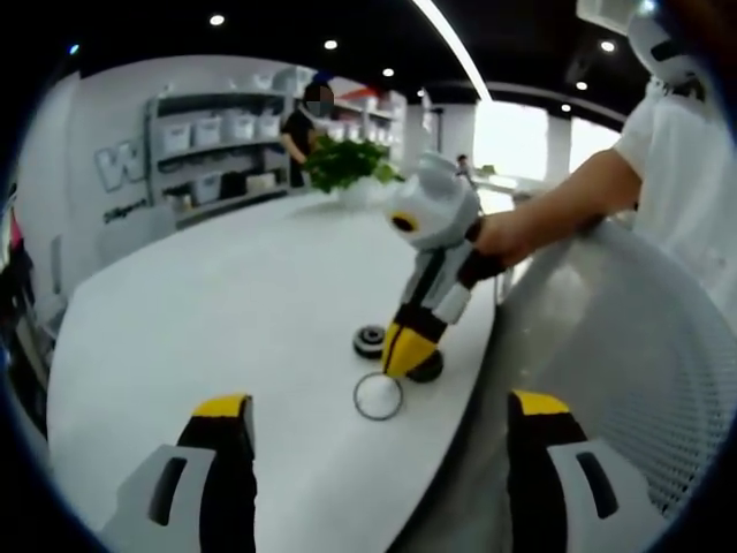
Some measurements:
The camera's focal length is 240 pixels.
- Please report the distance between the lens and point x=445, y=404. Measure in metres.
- About 0.206 metres
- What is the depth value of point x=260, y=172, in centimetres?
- About 240.0 centimetres
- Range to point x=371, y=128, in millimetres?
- About 3368 millimetres
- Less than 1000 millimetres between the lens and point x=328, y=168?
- Yes
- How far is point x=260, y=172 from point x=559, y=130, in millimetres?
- About 5170 millimetres
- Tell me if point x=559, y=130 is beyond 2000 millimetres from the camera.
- Yes
